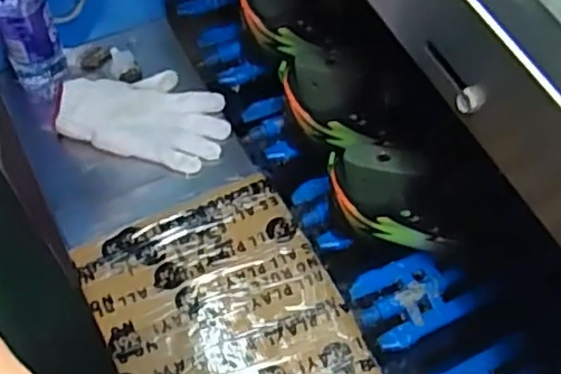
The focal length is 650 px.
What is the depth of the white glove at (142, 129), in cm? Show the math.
Edge pixels: (61, 88), (230, 135)
Actual span ≈ 21.2 cm
Span in the image = √((230 - 61)² + (135 - 88)²) = 175 px
Depth = focal length × actual span / span in the image = 650 × 21.2 / 175 = 78.7 cm
